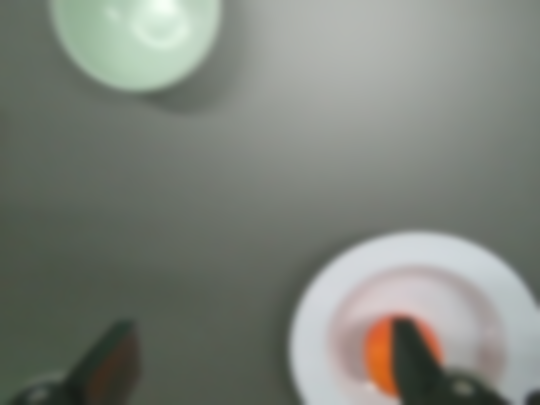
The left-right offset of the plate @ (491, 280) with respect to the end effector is 18.1 cm right.
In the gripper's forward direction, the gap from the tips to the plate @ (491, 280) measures 20.6 cm.
